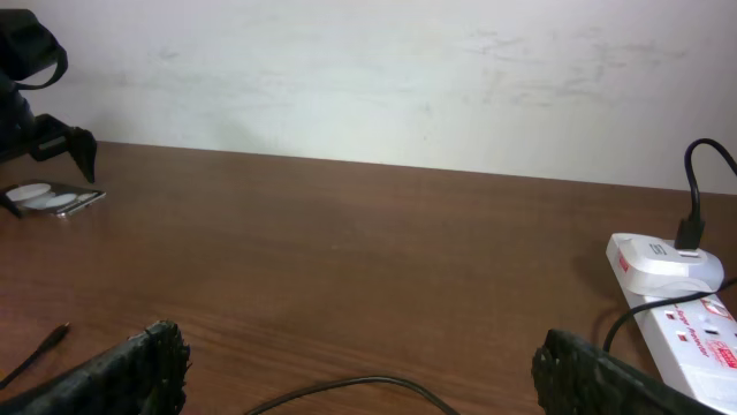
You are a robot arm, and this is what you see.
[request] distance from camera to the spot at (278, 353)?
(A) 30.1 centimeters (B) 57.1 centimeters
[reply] A
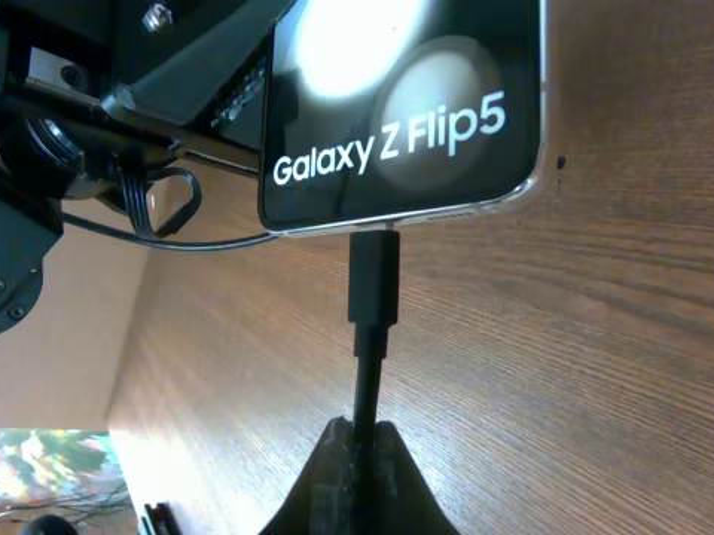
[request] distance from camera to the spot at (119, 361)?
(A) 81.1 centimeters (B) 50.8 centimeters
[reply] A
